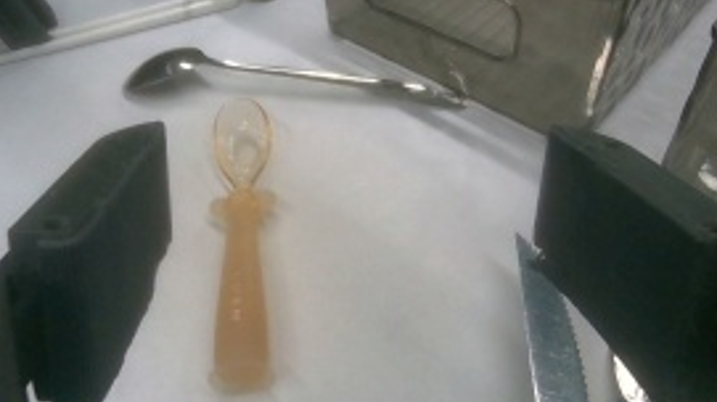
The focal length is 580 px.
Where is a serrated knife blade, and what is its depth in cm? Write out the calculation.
Position in the image: (551, 347)
Endpoints: (528, 340), (572, 332)
Size in pixels = sqrt((572 - 528)^2 + (340 - 332)^2) = 45 px
Real size: about 1.4 cm
Distance = focal length * real size / size in pixels = 580 * 1.4 / 45 = 18.0 cm
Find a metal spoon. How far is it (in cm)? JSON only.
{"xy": [175, 62], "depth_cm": 32.1}
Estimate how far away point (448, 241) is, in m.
0.22
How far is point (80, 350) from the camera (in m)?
0.07
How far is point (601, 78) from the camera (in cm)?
22.1
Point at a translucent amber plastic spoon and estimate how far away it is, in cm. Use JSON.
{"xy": [242, 374], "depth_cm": 18.3}
